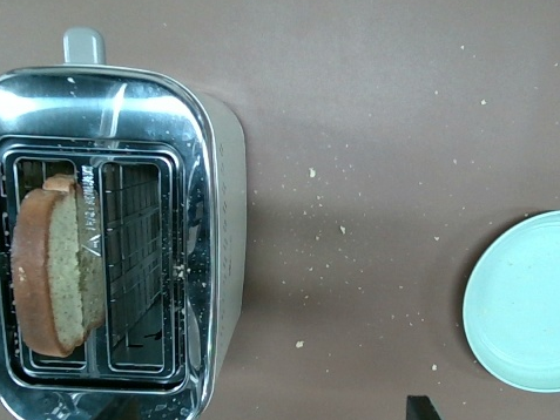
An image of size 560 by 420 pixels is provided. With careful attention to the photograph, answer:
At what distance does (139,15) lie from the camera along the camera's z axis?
44.4cm

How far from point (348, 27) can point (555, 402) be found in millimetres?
468

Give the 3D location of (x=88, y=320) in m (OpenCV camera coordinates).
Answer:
(-0.123, 0.071, 0.294)

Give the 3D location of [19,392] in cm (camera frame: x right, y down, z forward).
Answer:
(-17.5, 12.3, 30.6)

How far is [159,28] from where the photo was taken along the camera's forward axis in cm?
44.6

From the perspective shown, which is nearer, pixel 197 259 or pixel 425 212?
pixel 197 259

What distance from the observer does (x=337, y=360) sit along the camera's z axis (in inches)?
19.31

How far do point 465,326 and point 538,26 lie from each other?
0.30 m

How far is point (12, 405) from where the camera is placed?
12.11 inches

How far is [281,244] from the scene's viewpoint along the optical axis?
1.550ft

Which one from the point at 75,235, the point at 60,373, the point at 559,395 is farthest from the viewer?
the point at 559,395

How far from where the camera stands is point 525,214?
1.501 feet

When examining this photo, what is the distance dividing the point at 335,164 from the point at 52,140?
0.26 metres

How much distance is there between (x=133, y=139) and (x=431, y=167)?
298mm

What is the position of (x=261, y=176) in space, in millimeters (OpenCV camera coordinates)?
(-18, -33, 463)

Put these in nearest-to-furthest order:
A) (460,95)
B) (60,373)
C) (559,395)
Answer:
1. (60,373)
2. (460,95)
3. (559,395)

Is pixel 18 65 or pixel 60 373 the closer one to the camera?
pixel 60 373

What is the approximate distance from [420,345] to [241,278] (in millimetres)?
211

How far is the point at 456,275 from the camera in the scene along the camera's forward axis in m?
0.47

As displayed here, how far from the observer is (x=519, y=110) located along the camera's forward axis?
17.41 inches

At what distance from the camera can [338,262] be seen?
1.552ft

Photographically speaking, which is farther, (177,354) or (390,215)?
(390,215)

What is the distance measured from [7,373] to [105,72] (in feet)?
0.68
